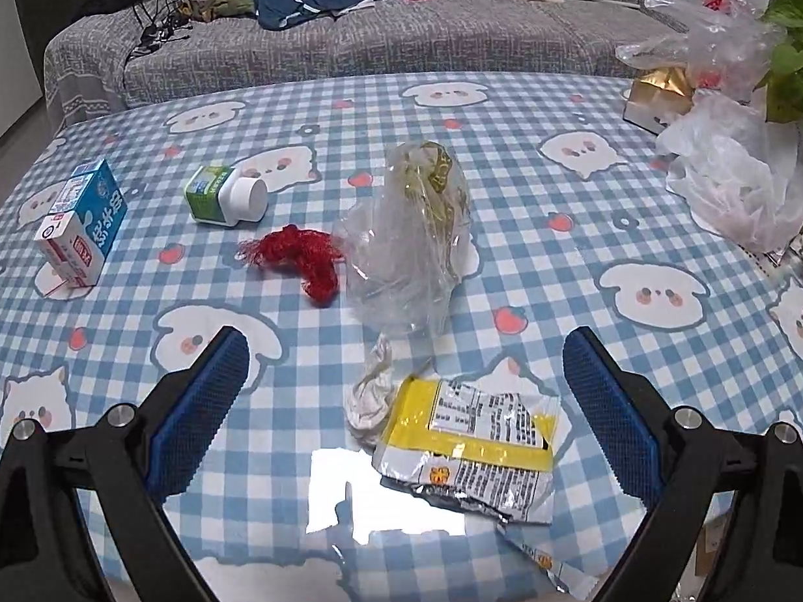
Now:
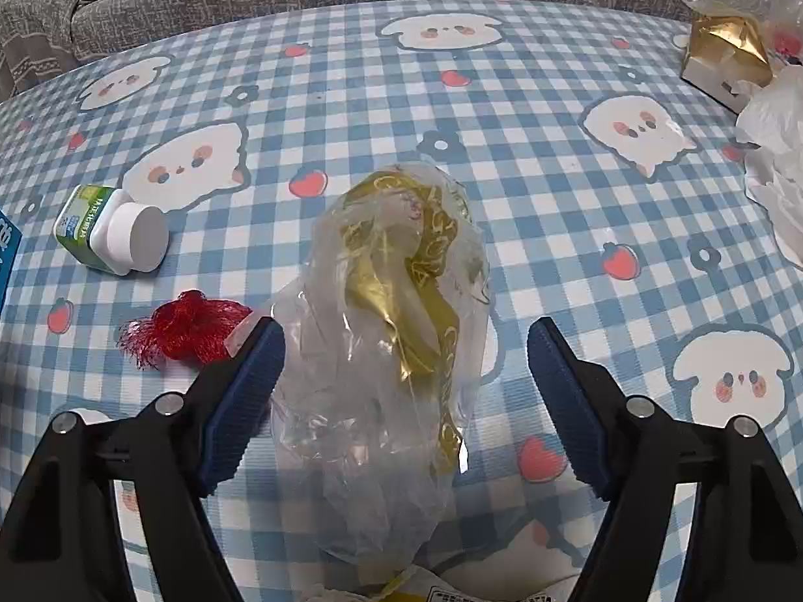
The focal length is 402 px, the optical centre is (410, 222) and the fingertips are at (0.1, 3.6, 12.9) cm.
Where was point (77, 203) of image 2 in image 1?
[204, 174]
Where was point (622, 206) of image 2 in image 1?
[563, 193]
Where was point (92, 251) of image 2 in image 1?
[217, 203]
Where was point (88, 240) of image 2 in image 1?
[216, 195]
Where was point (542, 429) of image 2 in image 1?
[509, 303]
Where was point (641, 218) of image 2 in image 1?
[576, 200]
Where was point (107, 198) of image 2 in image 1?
[230, 172]
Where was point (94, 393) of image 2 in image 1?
[202, 295]
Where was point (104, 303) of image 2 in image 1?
[213, 243]
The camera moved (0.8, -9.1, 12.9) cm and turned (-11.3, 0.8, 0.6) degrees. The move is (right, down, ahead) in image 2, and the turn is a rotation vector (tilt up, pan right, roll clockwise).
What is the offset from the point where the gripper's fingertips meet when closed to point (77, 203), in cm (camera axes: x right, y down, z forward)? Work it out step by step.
In image 1: (204, 174)
Lens distortion: large, but it has little effect on this depth
With the camera's turn undone = (204, 174) rotated by (11.3, -0.8, -0.6) degrees = (187, 92)
Disparity in y = 92 - 203 = -111 px
Pixels from centre = 92 - 222 = -130 px
Depth = (focal length * move down - pixels from centre * move ahead) / disparity = (402 * (-9.1) - (-130) * 12.9) / (-111) = (-3658.2 - (-1677)) / (-111) = -1981.2 / (-111) = 17.8 cm
Right of the camera ≈ -19.8 cm
Down from the camera ≈ -1.1 cm
From the fingertips = (right, down, depth) - fingertips = (-19.8, -1.1, 17.8) - (0.1, 3.6, 12.9) = (-19.9, -4.7, 4.9) cm
If I closed now, would that point be between the fingertips? no
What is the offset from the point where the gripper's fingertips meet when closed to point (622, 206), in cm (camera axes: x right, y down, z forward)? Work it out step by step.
In image 1: (563, 193)
Lens distortion: large, but it has little effect on this depth
With the camera's turn undone = (563, 193) rotated by (11.3, -0.8, -0.6) degrees = (561, 110)
Disparity in y = 110 - 206 = -96 px
Pixels from centre = 110 - 222 = -112 px
Depth = (focal length * move down - pixels from centre * move ahead) / disparity = (402 * (-9.1) - (-112) * 12.9) / (-96) = (-3658.2 - (-1444.8)) / (-96) = -2213.4 / (-96) = 23.1 cm
Right of the camera ≈ 13.6 cm
Down from the camera ≈ -1.0 cm
From the fingertips = (right, down, depth) - fingertips = (13.6, -1.0, 23.1) - (0.1, 3.6, 12.9) = (13.5, -4.6, 10.2) cm
If I closed now, would that point be between the fingertips? no
